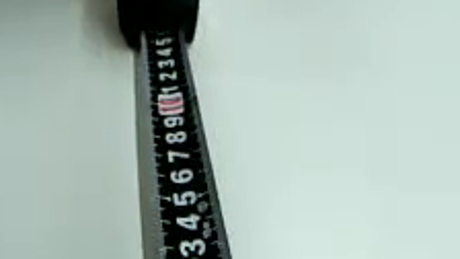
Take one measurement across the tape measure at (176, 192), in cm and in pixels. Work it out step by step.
Real size ≈ 2.7 cm
Edge pixels: (143, 200), (214, 185)
Size in the image = √((214 - 143)² + (200 - 185)²) = 73 px
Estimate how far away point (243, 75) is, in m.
0.223
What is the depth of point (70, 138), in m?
0.189
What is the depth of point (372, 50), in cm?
23.8
